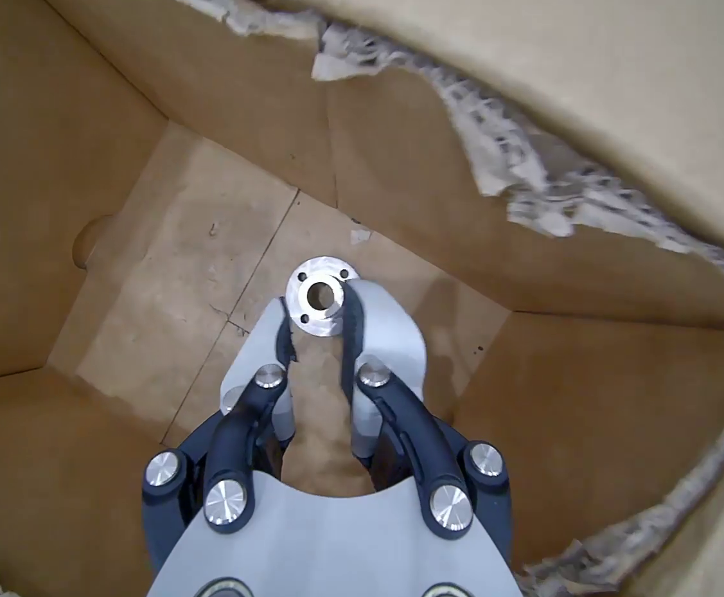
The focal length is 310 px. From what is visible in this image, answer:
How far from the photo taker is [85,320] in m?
0.229

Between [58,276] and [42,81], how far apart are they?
0.131 m

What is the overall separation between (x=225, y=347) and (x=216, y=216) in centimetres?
10.0

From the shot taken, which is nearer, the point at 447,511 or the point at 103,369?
the point at 447,511

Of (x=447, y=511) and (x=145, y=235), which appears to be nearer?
(x=447, y=511)

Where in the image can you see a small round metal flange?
[317,297]

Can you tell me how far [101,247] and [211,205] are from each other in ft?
0.305

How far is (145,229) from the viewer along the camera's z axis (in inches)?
9.03

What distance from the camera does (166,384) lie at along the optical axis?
229 millimetres

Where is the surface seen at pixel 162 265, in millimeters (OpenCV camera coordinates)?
(-155, -24, 230)

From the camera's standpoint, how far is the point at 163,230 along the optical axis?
23.0cm

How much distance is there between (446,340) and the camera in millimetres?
228

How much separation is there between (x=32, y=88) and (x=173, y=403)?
8.40 inches

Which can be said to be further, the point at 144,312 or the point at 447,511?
the point at 144,312

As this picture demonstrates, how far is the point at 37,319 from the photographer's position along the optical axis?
209 mm

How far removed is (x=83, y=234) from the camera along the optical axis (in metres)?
0.215

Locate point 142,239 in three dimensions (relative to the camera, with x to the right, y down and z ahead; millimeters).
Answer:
(-171, -45, 229)

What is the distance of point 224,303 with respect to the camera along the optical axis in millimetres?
231
